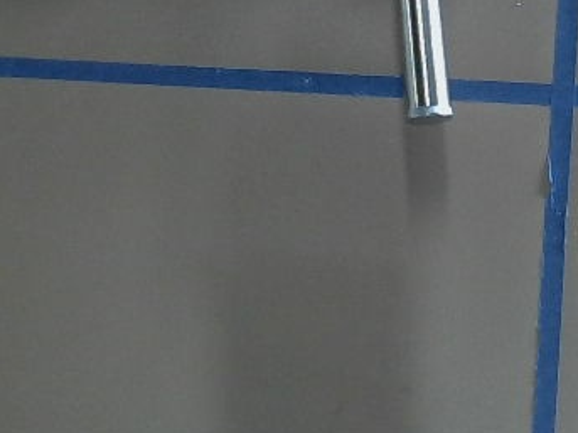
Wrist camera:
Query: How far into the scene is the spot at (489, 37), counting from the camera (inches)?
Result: 13.5 in
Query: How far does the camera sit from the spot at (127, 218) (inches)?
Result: 15.1 in
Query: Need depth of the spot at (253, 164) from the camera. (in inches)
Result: 14.5 in
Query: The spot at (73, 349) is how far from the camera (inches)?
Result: 15.4 in
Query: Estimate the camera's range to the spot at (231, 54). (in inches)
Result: 14.5 in
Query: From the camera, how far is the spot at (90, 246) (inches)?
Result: 15.3 in
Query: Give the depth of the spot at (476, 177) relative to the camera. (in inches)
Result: 13.7 in
